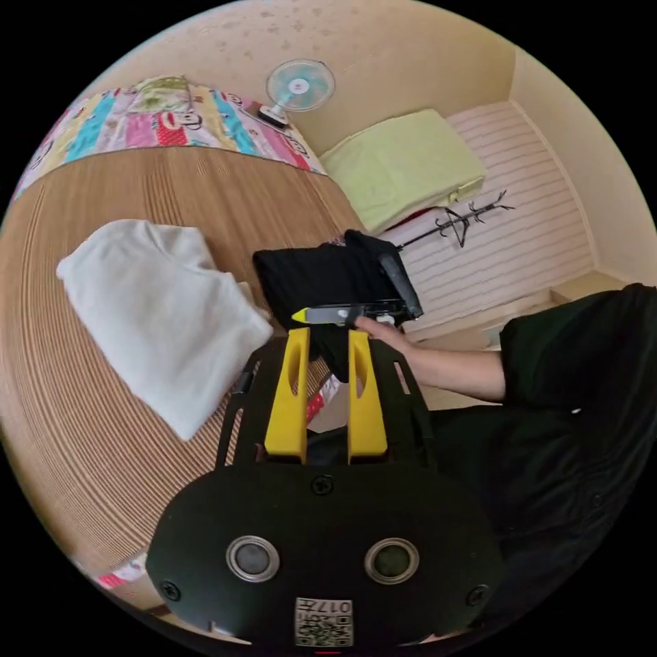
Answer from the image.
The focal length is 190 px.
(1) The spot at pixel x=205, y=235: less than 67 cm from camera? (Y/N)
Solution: Y
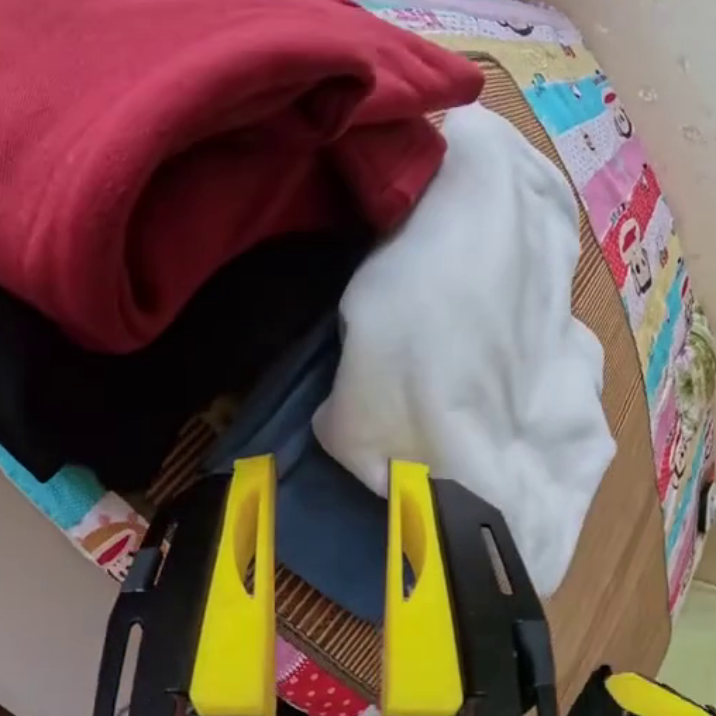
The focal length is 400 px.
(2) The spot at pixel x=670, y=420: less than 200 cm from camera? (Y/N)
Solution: Y
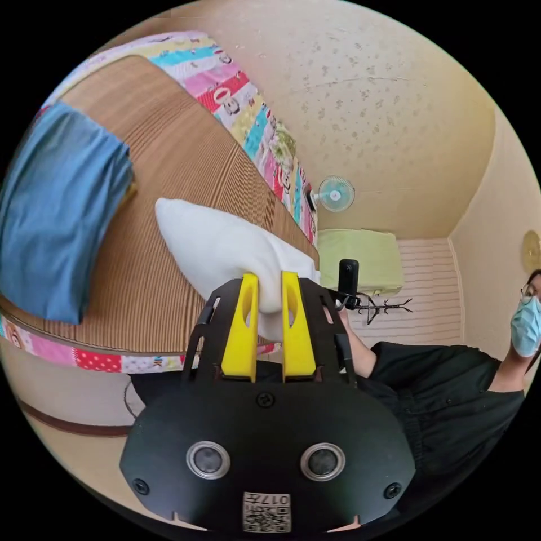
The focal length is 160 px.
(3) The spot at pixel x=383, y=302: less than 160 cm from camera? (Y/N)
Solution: N
